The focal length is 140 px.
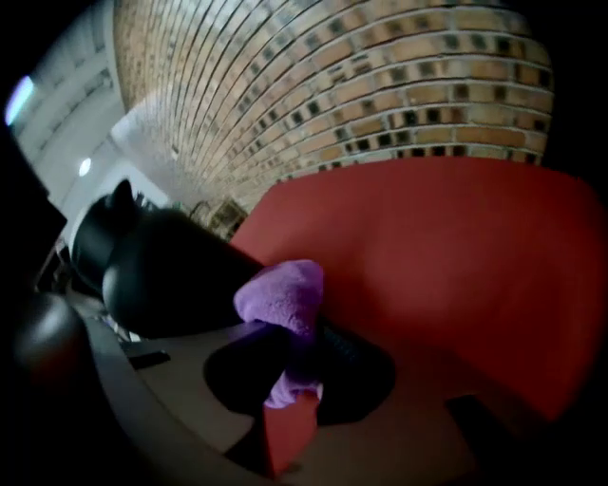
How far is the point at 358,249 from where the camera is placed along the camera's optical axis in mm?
161

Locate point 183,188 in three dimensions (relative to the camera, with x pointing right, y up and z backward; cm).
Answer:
(-211.7, 92.6, -202.6)

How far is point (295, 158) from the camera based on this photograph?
620 mm

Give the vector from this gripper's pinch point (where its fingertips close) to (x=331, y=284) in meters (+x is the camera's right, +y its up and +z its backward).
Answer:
(0.039, 0.003, -0.049)

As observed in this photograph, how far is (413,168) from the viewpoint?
0.579ft

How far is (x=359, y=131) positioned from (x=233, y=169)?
2.929 feet

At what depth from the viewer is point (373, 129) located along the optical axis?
356 millimetres

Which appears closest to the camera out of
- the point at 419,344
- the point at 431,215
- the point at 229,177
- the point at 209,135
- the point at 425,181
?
the point at 419,344

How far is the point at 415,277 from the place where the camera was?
0.109 meters

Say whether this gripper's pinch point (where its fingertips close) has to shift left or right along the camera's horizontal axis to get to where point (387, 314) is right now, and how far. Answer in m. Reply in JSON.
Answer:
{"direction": "right", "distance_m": 0.081}

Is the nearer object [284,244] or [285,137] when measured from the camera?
[284,244]

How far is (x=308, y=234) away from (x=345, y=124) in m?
0.432

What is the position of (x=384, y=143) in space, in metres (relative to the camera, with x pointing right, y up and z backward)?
(0.267, 0.317, -0.377)

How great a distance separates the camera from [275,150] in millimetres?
622

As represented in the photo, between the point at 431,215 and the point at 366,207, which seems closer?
the point at 431,215

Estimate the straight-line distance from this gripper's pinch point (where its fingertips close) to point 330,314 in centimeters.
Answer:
5.1

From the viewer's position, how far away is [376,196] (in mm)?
188

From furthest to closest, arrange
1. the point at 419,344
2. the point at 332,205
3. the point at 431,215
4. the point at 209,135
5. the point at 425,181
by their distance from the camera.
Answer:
1. the point at 209,135
2. the point at 332,205
3. the point at 425,181
4. the point at 431,215
5. the point at 419,344

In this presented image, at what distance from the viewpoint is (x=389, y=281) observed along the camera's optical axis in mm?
121

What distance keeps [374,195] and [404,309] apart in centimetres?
15.8

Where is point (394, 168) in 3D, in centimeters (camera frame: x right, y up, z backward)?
(15.3, 12.0, -19.9)

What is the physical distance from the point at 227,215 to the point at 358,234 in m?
1.581

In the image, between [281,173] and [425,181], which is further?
[281,173]

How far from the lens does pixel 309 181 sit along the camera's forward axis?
32.7 cm

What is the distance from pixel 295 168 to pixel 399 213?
0.633 m

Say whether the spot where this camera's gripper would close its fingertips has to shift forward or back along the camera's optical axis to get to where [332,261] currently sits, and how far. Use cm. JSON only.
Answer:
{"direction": "forward", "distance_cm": 6.5}
